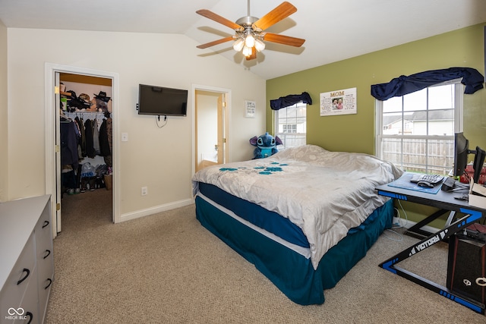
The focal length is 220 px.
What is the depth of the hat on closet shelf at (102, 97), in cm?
459.0
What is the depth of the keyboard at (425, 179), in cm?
211.7
